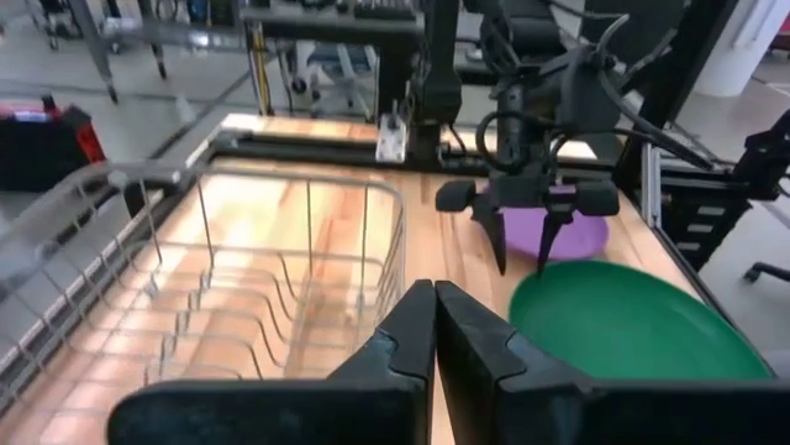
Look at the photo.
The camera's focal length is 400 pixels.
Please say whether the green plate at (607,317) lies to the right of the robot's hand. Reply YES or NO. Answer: YES
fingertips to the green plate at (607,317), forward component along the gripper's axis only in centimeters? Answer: 30.2cm
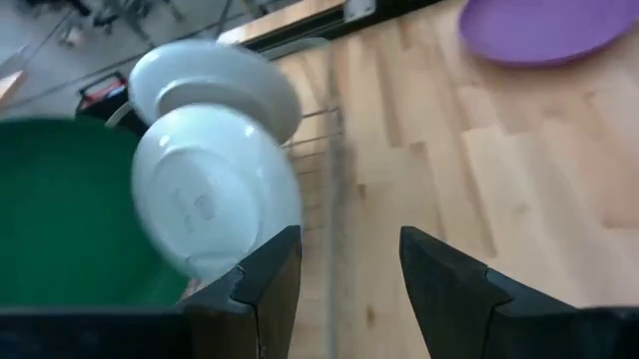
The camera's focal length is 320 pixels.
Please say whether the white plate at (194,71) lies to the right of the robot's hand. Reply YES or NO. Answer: NO
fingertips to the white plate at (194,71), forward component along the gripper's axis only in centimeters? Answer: 25.4cm
